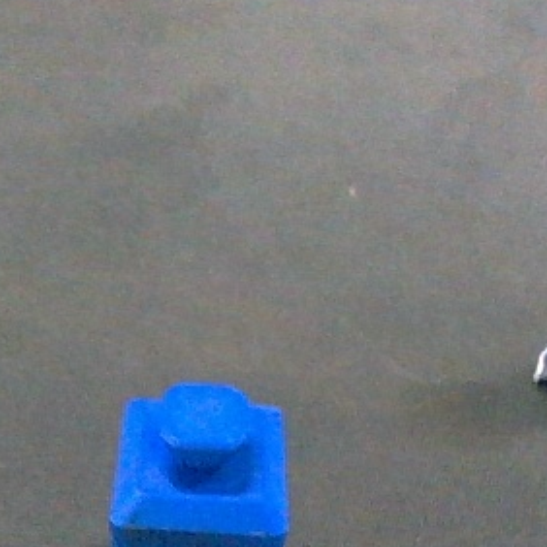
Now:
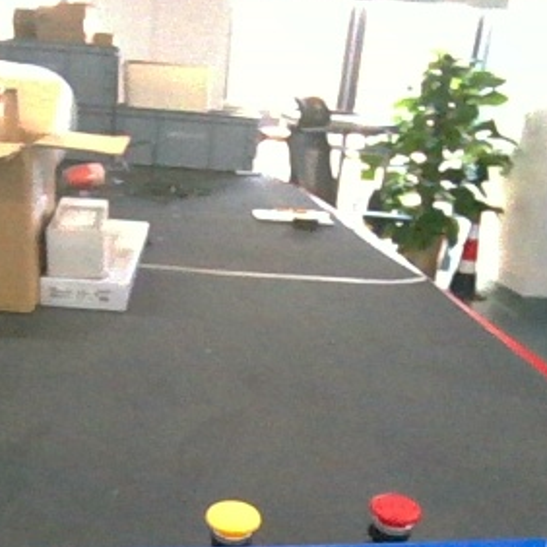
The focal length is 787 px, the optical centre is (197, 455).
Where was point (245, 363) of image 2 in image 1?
[496, 0]
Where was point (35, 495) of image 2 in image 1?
[226, 192]
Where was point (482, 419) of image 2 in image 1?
out of view
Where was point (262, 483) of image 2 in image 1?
out of view
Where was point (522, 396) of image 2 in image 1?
out of view
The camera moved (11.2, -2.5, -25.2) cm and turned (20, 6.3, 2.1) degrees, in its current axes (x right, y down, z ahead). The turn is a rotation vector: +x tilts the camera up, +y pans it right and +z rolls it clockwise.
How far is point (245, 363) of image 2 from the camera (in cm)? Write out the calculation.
Same point in image 1: (496, 0)
Lens distortion: too large to triangulate
Depth ≈ 109.3 cm
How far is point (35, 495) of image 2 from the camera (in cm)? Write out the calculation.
Same point in image 1: (226, 192)
Lens distortion: small
Corrected for the turn = (226, 192) rotated by (-20, -6.3, -2.1) degrees = (135, 477)
Parallax in x = 135 − 35 = 100 px
Pixels from centre = 135 − 197 = -62 px
Depth = (focal length × move right − pixels from centre × move ahead) / parallax = (787 × 11.2 − (-62) × (-25.2)) / 100 = (8814.4 − 1562.4) / 100 = 7252 / 100 = 72.5 cm
